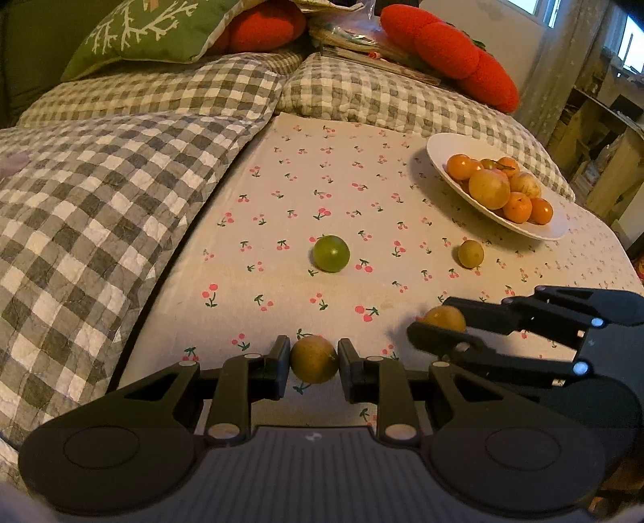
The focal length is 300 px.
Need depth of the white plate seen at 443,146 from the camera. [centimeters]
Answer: Roughly 34.1 cm
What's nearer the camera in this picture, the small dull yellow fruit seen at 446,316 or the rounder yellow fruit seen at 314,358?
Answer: The rounder yellow fruit
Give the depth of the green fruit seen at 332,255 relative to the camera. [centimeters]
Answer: Roughly 21.9 cm
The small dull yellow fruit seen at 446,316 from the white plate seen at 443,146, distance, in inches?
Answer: Roughly 10.9 in
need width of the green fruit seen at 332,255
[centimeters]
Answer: Roughly 2.8 cm
